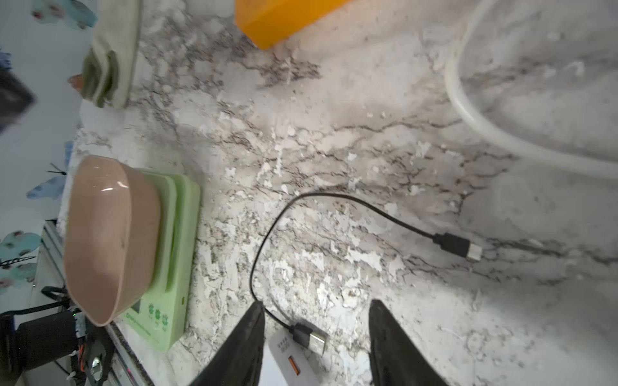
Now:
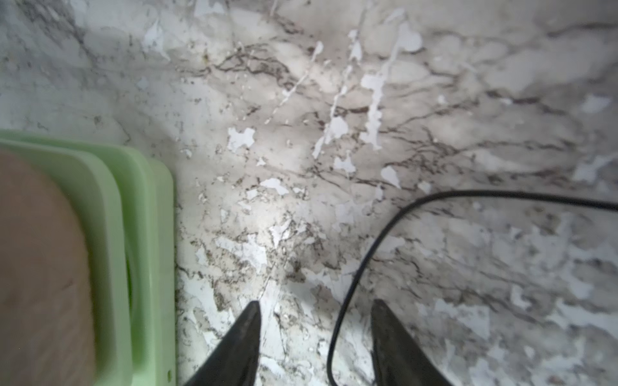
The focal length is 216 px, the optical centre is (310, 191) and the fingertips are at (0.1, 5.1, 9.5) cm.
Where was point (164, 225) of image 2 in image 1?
[193, 213]
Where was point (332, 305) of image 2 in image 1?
[260, 256]
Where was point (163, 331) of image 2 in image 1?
[182, 272]
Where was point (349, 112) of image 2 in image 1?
[270, 160]
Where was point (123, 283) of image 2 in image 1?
[170, 236]
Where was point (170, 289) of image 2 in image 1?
[191, 251]
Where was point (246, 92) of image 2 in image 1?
[233, 151]
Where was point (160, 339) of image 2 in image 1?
[180, 276]
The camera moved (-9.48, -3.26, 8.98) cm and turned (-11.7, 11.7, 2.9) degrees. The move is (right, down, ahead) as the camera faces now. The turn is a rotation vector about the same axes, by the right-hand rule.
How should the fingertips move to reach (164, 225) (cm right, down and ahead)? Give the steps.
Match in image 1: (193, 213)
Lens distortion: small
With the camera's turn undone = (193, 213) rotated by (11.7, -11.7, -2.9) degrees = (129, 177)
Shift in y = 177 − 225 = -48 px
Pixels from centre = 177 − 191 = -14 px
Depth = (focal length × move down − pixels from centre × move ahead) / shift = (216 × (-3.26) − (-14) × 8.98) / (-48) = (-704.16 − (-125.72)) / (-48) = -578.44 / (-48) = 12.1 cm
Right of the camera = (x − centre x) × depth / focal length = (164 − 310) × 12.1 / 216 = -8.2 cm
Down from the camera = (y − centre y) × depth / focal length = (225 − 191) × 12.1 / 216 = 1.9 cm
From the fingertips = (right, down, depth) − fingertips = (-8.2, 1.9, 12.1) − (0.1, 5.1, 9.5) = (-8.3, -3.2, 2.6) cm
Between the fingers? no
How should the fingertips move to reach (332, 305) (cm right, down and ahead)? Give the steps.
Match in image 1: (260, 256)
Lens distortion: small
With the camera's turn undone = (260, 256) rotated by (11.7, -11.7, -2.9) degrees = (216, 216)
Shift in x = 216 − 332 = -116 px
Pixels from centre = 216 − 310 = -94 px
Depth = (focal length × move right − pixels from centre × move ahead) / shift = (216 × (-9.48) − (-94) × 8.98) / (-116) = (-2047.68 − (-844.12)) / (-116) = -1203.56 / (-116) = 10.4 cm
Right of the camera ≈ 1.1 cm
Down from the camera ≈ 5.1 cm
From the fingertips = (right, down, depth) − fingertips = (1.1, 5.1, 10.4) − (0.1, 5.1, 9.5) = (1.0, 0.0, 0.9) cm
Between the fingers? maybe
